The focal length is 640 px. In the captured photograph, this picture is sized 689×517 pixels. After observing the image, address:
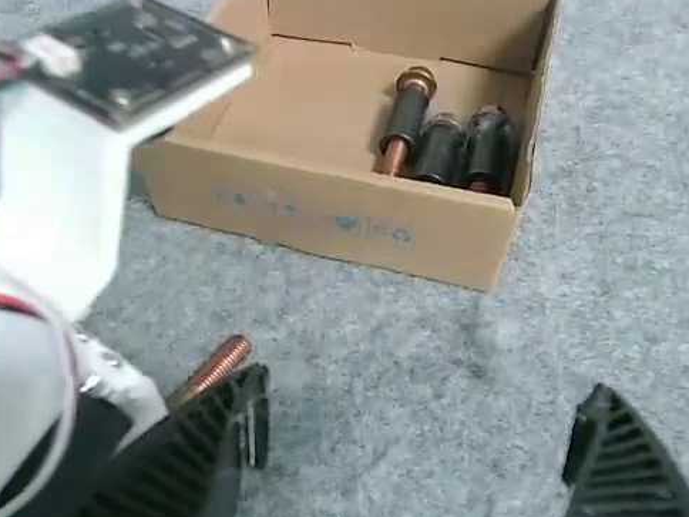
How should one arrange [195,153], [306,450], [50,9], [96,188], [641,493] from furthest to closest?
[50,9] → [195,153] → [306,450] → [96,188] → [641,493]

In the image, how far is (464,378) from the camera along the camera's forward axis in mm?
240

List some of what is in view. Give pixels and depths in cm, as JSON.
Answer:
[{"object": "cardboard box", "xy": [451, 245], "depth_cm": 24.8}]

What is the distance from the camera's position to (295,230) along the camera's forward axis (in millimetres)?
268

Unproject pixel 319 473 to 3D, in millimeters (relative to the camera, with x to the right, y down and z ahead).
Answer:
(-8, 73, 217)

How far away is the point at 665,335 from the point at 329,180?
141 mm

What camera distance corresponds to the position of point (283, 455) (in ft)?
0.726

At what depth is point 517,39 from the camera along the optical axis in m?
0.335

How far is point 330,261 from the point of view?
276mm

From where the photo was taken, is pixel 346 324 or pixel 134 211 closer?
pixel 346 324

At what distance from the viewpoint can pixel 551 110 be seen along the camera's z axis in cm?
33.7

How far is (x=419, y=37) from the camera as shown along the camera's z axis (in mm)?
352

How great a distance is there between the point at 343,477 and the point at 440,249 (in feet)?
0.305

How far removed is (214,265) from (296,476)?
3.92 inches

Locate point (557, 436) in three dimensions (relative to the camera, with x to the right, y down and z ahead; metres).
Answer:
(0.074, 0.062, 0.226)

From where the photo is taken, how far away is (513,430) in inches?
8.94

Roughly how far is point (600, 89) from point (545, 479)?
21.9 centimetres

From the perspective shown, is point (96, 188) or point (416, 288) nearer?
point (96, 188)
